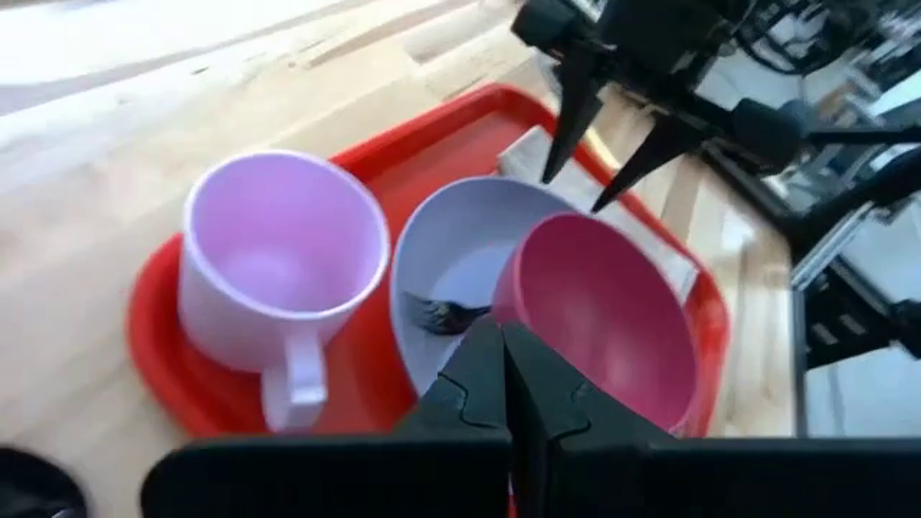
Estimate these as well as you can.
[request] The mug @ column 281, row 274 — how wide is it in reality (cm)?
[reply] 7 cm
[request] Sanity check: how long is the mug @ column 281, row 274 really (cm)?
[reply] 11 cm
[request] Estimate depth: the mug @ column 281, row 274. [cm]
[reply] 27 cm
